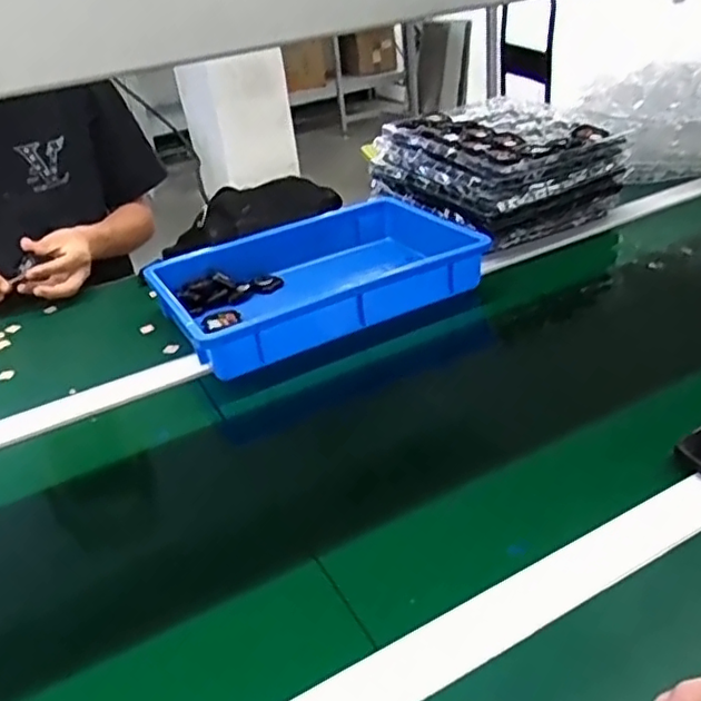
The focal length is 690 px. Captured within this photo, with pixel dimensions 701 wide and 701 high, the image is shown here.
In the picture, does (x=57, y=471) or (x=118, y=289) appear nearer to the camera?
(x=57, y=471)

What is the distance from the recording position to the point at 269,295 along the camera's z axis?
91.1cm

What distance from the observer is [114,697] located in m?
0.449

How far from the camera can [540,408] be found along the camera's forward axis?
155.1 centimetres

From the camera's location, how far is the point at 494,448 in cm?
165.6

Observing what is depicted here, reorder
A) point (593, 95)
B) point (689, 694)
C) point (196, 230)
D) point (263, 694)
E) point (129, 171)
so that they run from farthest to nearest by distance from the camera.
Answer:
point (129, 171), point (593, 95), point (196, 230), point (263, 694), point (689, 694)

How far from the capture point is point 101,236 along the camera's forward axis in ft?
3.517

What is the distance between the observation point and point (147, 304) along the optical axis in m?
0.919

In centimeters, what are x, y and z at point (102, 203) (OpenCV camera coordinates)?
(-42.8, -25.5, 119.3)

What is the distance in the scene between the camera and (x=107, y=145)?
1.169 m

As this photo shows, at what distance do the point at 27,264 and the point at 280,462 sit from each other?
75.4cm

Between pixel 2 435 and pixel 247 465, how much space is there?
85.4 centimetres

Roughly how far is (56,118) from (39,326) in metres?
0.371

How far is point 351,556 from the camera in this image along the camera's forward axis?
517 millimetres

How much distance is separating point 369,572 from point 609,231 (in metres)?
0.676

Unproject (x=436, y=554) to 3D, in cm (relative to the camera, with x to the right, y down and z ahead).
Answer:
(6.4, 15.1, 51.0)

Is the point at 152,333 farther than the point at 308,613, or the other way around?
the point at 152,333

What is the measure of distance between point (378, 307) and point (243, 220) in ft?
0.842

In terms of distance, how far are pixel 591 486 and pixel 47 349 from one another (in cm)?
67.5

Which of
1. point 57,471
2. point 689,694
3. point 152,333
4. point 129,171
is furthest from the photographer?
point 129,171

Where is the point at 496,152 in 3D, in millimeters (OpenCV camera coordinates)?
(191, -258, 903)

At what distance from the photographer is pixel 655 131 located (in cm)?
99.6
